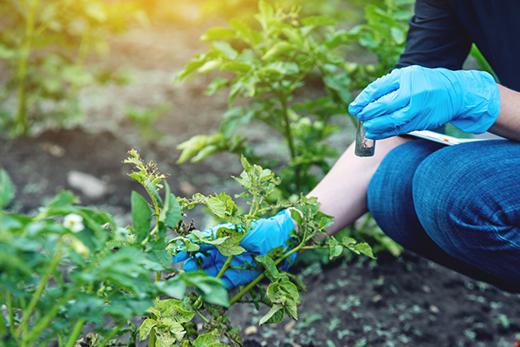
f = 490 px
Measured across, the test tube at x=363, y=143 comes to 24mm.
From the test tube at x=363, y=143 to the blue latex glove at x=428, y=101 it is 88mm.
